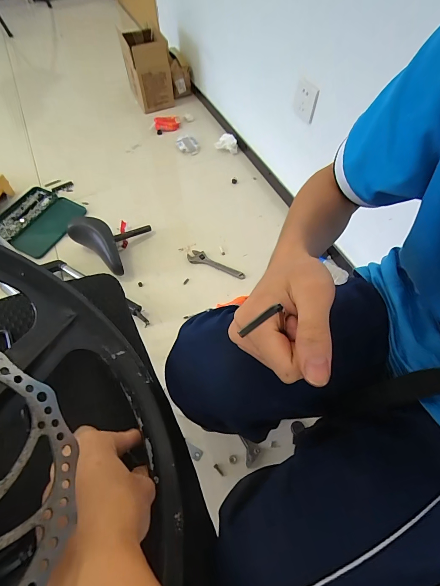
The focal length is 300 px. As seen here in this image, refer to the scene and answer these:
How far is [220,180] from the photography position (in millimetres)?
1146

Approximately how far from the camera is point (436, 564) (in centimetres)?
25.5

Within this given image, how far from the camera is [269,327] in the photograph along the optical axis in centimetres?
19.0

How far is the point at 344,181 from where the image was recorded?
0.33 m

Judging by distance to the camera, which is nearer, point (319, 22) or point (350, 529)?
point (350, 529)

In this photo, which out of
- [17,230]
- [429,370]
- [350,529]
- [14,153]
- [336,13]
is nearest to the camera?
[350,529]

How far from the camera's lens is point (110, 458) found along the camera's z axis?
0.23m

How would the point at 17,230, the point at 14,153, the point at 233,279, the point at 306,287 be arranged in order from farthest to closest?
the point at 14,153 > the point at 17,230 > the point at 233,279 > the point at 306,287

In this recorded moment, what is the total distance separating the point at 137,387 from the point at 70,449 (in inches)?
5.15

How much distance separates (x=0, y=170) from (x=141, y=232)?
2.755ft

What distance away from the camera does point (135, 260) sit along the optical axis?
0.97 meters

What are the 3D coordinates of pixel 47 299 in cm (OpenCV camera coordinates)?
(-17.3, 0.7, 30.0)

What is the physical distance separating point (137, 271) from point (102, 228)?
16.3 centimetres

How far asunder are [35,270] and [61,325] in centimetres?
6.1

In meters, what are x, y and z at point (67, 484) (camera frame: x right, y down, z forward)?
(-0.091, 0.114, 0.178)

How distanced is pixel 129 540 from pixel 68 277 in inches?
34.51

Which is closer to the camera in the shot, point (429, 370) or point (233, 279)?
point (429, 370)

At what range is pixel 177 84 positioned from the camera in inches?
54.25

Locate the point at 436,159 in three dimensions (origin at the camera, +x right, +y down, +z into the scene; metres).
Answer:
(0.182, -0.112, 0.252)

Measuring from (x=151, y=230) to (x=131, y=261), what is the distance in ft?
0.44

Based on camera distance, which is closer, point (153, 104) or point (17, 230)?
point (17, 230)

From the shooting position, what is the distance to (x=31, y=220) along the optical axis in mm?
1046

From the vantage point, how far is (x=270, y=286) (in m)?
0.20
